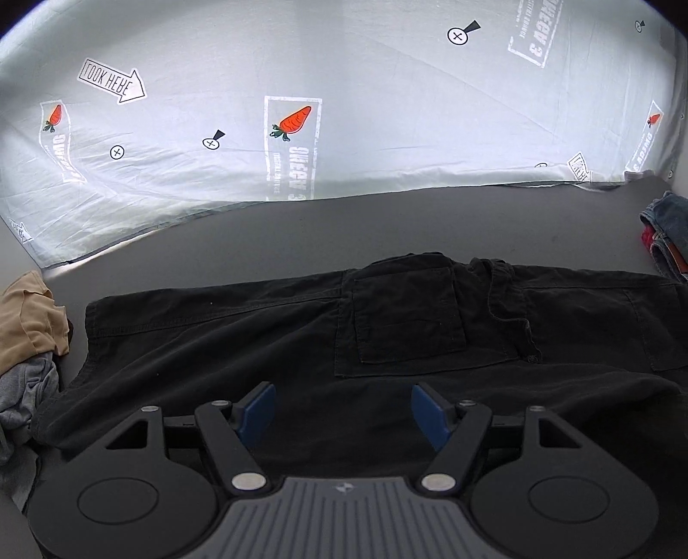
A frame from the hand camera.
* **pixel [158, 146] observed depth:** 42.9 cm
* **distance between pixel [158, 146] and pixel [277, 313]:** 38.3 cm
* **Distance (pixel [516, 335], pixel [217, 213]):** 53.4 cm
* **depth difference (pixel [217, 213] farther than pixel [458, 470]):** 49.6 cm
